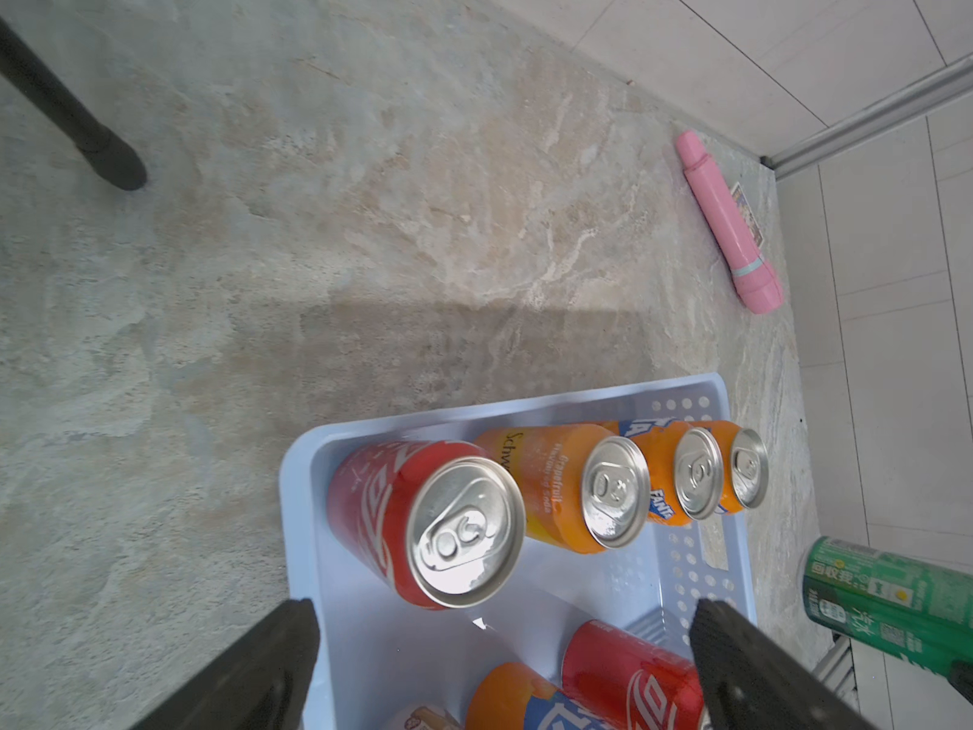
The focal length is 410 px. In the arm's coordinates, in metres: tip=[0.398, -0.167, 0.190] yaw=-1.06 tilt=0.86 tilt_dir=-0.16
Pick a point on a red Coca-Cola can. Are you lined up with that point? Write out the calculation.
Red Coca-Cola can: pixel (418, 524)
Spot straight below the gripper: (405, 560)
Error right in the image: about 0.004 m
Error up in the image: about 0.011 m
Image right, in the arm's axes = (cos(yaw), sin(yaw)) = (cos(-1.06), sin(-1.06)) = (0.489, -0.872)
Image up, in the arm's axes = (-sin(yaw), cos(yaw)) = (0.872, 0.489)
Move = error right * image right + error up * image up = 0.004 * (0.489, -0.872) + 0.011 * (0.872, 0.489) = (0.012, 0.002) m
Target = tip + move = (0.398, -0.167) + (0.012, 0.002) = (0.410, -0.165) m
Length of the move = sqrt(0.012^2 + 0.002^2) = 0.012 m
Lined up (within 0.02 m)? 0.012 < 0.02, so yes
